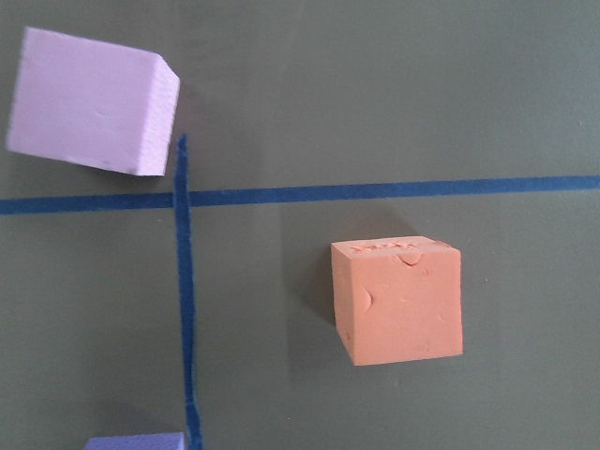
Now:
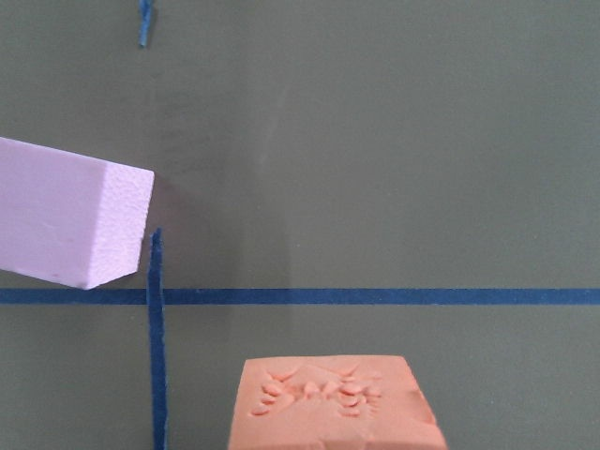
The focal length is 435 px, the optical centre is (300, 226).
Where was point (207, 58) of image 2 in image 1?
out of view
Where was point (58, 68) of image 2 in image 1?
out of view
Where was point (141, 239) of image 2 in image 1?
[168, 144]
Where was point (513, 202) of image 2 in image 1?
[503, 101]
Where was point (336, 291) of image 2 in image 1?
[351, 187]
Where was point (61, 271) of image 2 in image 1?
[109, 155]
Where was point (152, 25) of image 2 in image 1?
out of view
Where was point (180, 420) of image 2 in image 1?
[210, 316]
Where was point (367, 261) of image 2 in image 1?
[378, 158]
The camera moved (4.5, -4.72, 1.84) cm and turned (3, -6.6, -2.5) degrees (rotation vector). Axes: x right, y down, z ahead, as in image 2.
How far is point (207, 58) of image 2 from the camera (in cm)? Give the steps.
Same point in image 1: out of view, so can't triangulate
Depth ≈ 25.3 cm
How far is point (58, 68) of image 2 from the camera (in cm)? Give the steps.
Same point in image 1: out of view, so can't triangulate
Depth ≈ 25.4 cm
